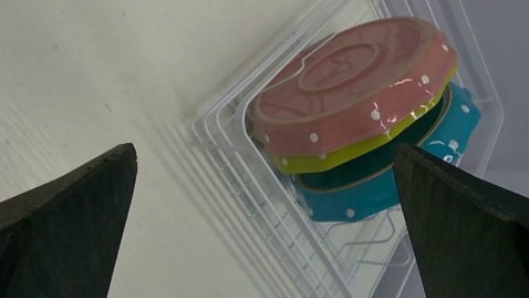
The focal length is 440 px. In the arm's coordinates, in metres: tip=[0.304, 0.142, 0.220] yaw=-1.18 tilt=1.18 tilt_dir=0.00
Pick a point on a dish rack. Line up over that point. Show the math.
Dish rack: pixel (336, 263)
Where the gripper would land: (49, 163)
Error right in the picture ≈ 0.332 m
Error up in the picture ≈ -0.117 m
Picture right, in the arm's axes = (cos(yaw), sin(yaw)) = (cos(-1.18), sin(-1.18)) = (0.381, -0.925)
Picture up, in the arm's axes = (-sin(yaw), cos(yaw)) = (0.925, 0.381)
Move = error right × picture right + error up × picture up = 0.332 × (0.381, -0.925) + (-0.117) × (0.925, 0.381) = (0.018, -0.352) m
Target = tip + move = (0.304, 0.142) + (0.018, -0.352) = (0.322, -0.210) m
Distance to move = √(0.018² + (-0.352)²) = 0.352 m
Lined up before the move (within 0.02 m)? 0.352 ≥ 0.02, so no
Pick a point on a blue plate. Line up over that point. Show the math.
Blue plate: pixel (349, 193)
Where the gripper would land: (49, 163)
Error right in the picture ≈ 0.199 m
Error up in the picture ≈ -0.026 m
Picture right, in the arm's axes = (cos(yaw), sin(yaw)) = (cos(-1.18), sin(-1.18)) = (0.381, -0.925)
Picture up, in the arm's axes = (-sin(yaw), cos(yaw)) = (0.925, 0.381)
Move = error right × picture right + error up × picture up = 0.199 × (0.381, -0.925) + (-0.026) × (0.925, 0.381) = (0.052, -0.194) m
Target = tip + move = (0.304, 0.142) + (0.052, -0.194) = (0.356, -0.052) m
Distance to move = √(0.052² + (-0.194)²) = 0.201 m
Lined up before the move (within 0.02 m)? 0.201 ≥ 0.02, so no
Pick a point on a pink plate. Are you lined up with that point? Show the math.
Pink plate: pixel (344, 93)
Where the gripper would land: (49, 163)
Error right in the picture ≈ 0.177 m
Error up in the picture ≈ 0.054 m
Picture right, in the arm's axes = (cos(yaw), sin(yaw)) = (cos(-1.18), sin(-1.18)) = (0.381, -0.925)
Picture up, in the arm's axes = (-sin(yaw), cos(yaw)) = (0.925, 0.381)
Move = error right × picture right + error up × picture up = 0.177 × (0.381, -0.925) + 0.054 × (0.925, 0.381) = (0.117, -0.143) m
Target = tip + move = (0.304, 0.142) + (0.117, -0.143) = (0.421, -0.001) m
Distance to move = √(0.117² + (-0.143)²) = 0.185 m
Lined up (within 0.02 m)? 0.185 ≥ 0.02, so no
